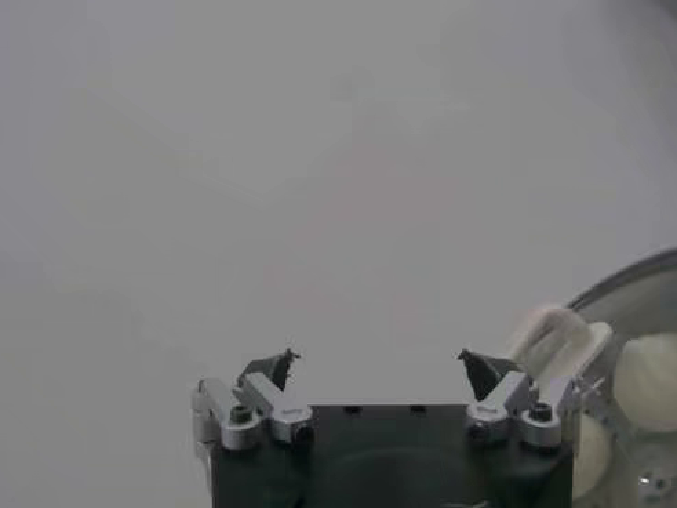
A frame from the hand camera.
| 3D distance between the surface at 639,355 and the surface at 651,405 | 0.039 metres |
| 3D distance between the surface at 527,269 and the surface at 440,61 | 0.339 metres |
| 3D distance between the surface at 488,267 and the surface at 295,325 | 0.283 metres |
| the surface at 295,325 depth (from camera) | 0.584 metres |
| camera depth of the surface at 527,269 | 0.643 metres |
